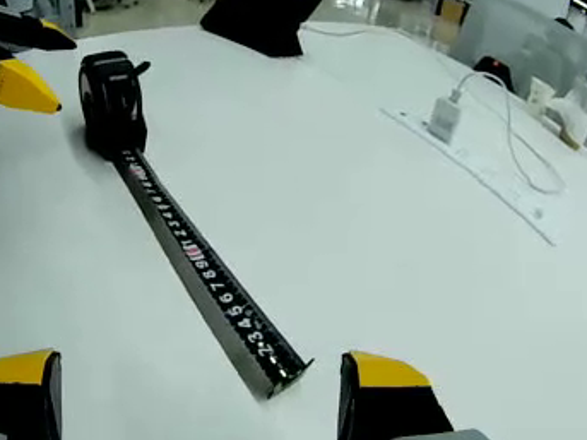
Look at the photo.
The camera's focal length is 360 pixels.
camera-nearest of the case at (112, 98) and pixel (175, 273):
pixel (175, 273)
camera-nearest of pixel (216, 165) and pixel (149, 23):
pixel (216, 165)
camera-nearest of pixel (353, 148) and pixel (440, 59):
pixel (353, 148)
